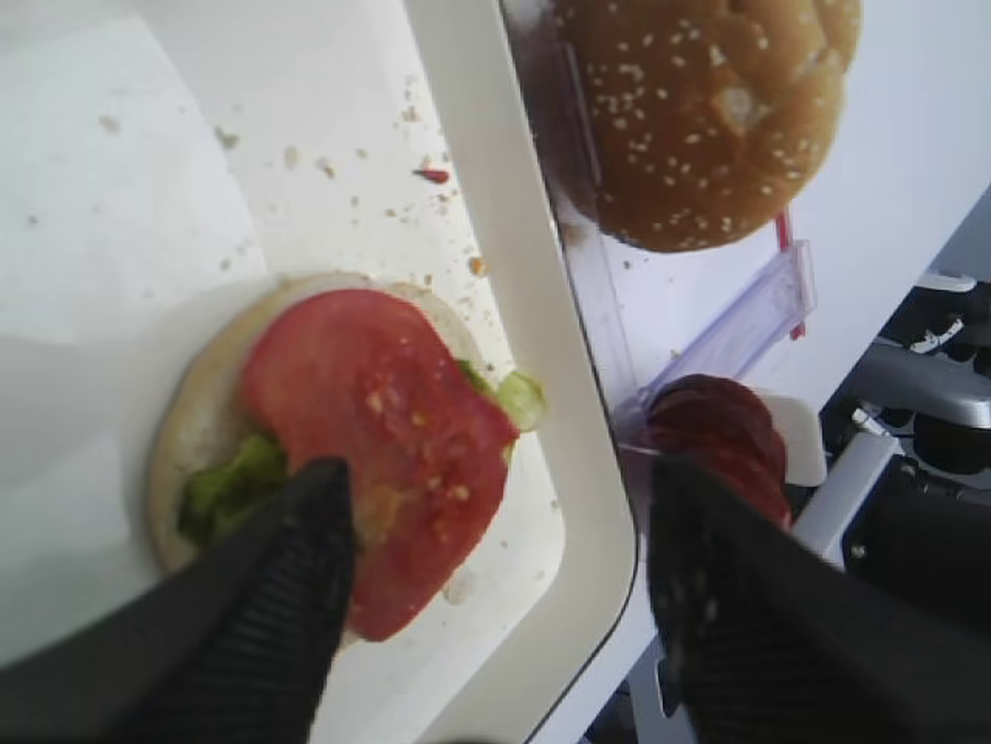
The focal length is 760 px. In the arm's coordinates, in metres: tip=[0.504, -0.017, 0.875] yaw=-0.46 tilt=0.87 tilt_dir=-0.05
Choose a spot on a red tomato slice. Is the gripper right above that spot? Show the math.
Red tomato slice: at (373, 420)
Spot straight below the gripper: (316, 463)
Offset right in the picture: about 0.013 m
Offset up in the picture: about 0.008 m
Picture right, in the arm's axes = (cos(yaw), sin(yaw)) = (cos(-0.46), sin(-0.46)) = (0.896, -0.444)
Picture up, in the arm's axes = (-sin(yaw), cos(yaw)) = (0.444, 0.896)
Move = offset right * picture right + offset up * picture up = 0.013 * (0.896, -0.444) + 0.008 * (0.444, 0.896) = (0.015, 0.001) m
Target = tip + move = (0.504, -0.017) + (0.015, 0.001) = (0.519, -0.016) m
Distance to move = sqrt(0.015^2 + 0.001^2) = 0.015 m
Lined up (within 0.02 m)? 0.015 < 0.02, so yes
